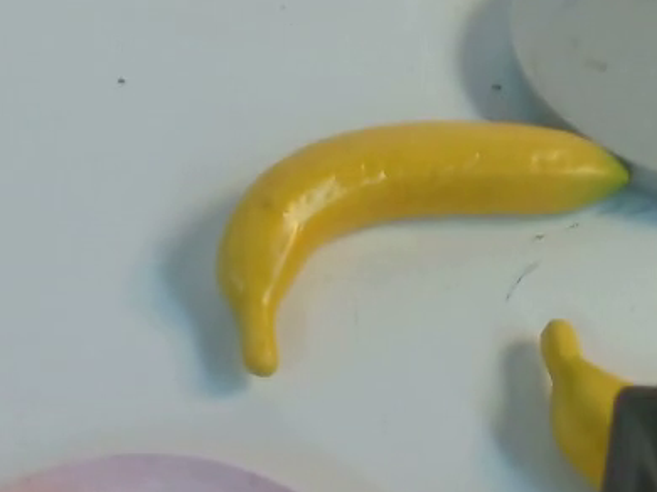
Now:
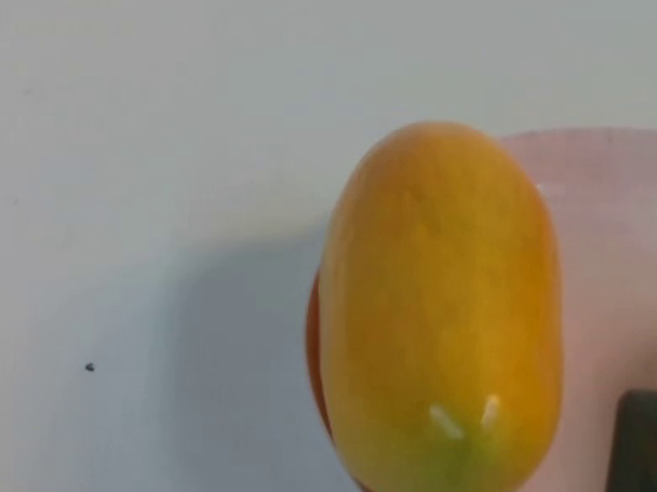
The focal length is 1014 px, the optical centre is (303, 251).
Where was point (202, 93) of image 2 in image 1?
out of view
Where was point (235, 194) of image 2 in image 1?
out of view
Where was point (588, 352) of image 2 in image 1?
out of view
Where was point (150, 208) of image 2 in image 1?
out of view
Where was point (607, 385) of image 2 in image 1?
out of view
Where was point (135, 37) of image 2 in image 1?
out of view
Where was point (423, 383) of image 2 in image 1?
out of view
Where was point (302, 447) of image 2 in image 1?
out of view
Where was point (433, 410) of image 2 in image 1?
out of view
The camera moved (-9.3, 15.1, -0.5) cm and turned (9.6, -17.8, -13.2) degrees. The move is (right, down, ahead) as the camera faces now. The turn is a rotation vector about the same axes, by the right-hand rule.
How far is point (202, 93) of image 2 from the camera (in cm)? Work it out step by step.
Same point in image 1: out of view, so can't triangulate
Depth by eye ≈ 37.8 cm
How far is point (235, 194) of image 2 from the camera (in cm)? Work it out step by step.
Same point in image 1: out of view, so can't triangulate
Depth by eye ≈ 33.5 cm
